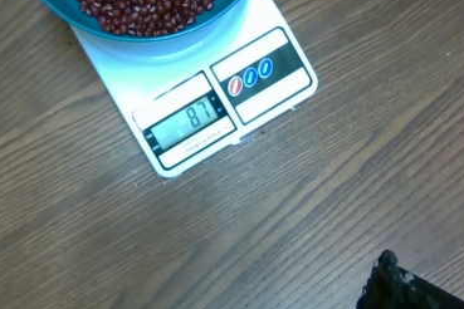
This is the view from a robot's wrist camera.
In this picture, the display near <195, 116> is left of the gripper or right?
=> I'm going with right.
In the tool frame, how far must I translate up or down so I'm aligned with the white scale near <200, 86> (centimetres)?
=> The gripper should go 3.6 cm down.
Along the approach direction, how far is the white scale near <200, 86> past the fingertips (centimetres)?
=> Roughly 24.5 cm ahead of the tips.
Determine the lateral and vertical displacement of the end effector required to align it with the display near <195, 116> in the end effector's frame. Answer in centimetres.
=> It's 1.4 cm right and 5.8 cm down in the gripper's frame.
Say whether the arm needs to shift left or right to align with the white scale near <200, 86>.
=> Right, as far as I can tell.
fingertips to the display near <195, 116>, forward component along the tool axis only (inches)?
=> Still 9.3 in.
